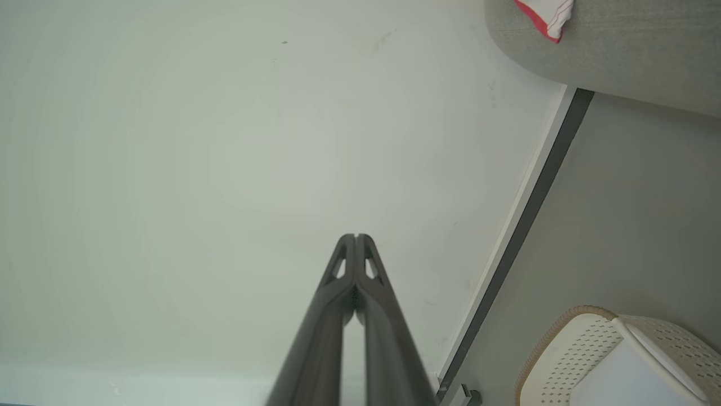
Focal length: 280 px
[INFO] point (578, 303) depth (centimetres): 54.4
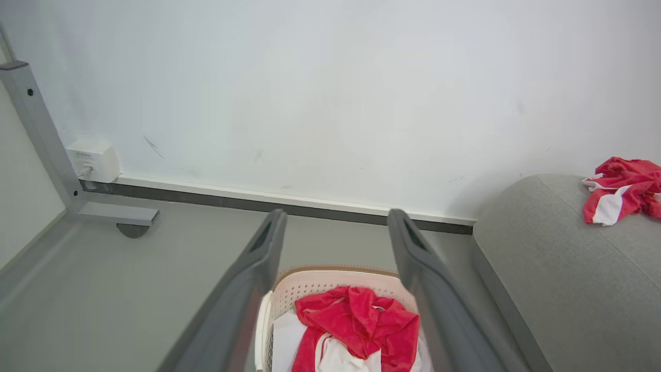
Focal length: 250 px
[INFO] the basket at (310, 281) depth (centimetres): 48.8
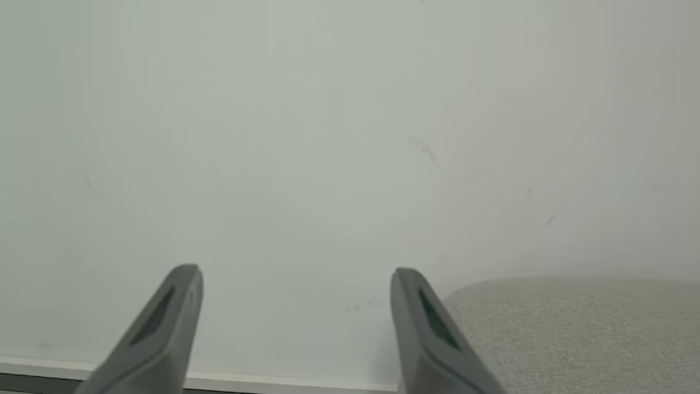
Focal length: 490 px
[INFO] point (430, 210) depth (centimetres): 61.7
